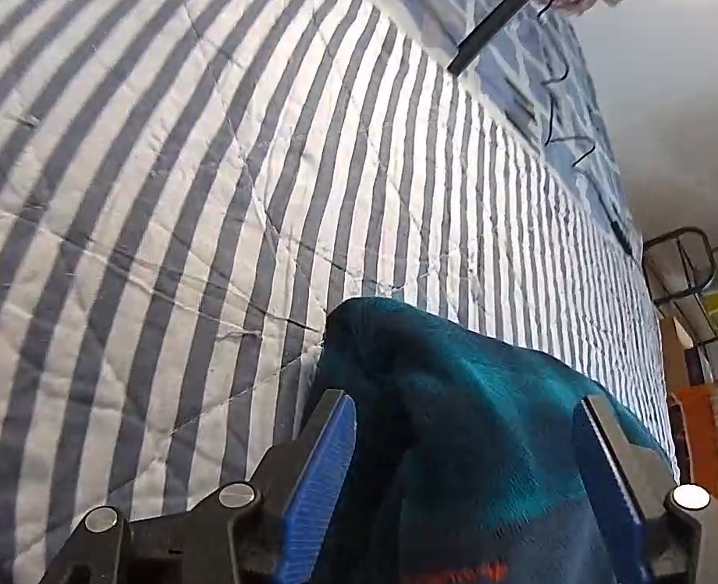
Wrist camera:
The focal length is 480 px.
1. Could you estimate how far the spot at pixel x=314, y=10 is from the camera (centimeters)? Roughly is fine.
About 34 centimeters.
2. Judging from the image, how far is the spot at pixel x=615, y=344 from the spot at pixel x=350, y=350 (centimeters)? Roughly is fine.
About 49 centimeters.
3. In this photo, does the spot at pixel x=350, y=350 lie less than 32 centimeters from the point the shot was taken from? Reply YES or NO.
YES.
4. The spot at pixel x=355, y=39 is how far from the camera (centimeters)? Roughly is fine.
About 37 centimeters.
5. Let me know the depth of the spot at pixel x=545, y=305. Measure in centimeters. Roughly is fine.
About 45 centimeters.
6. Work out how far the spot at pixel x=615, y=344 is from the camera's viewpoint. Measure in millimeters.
About 571 millimeters.
